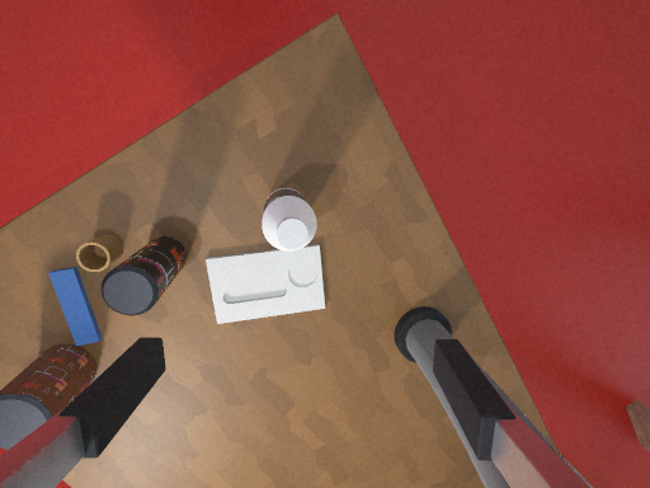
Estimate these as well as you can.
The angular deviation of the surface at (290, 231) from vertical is 90°.
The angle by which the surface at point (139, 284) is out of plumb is 89°.
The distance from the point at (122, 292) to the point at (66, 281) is 17.4 centimeters.
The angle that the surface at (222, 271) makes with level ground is 0°.
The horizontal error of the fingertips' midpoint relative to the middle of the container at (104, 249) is 22.7 centimeters.
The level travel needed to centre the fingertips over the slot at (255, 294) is 12.3 centimeters.
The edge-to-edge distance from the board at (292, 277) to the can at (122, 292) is 2.5 centimeters.
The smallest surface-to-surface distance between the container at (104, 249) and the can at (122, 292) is 2.7 centimeters.
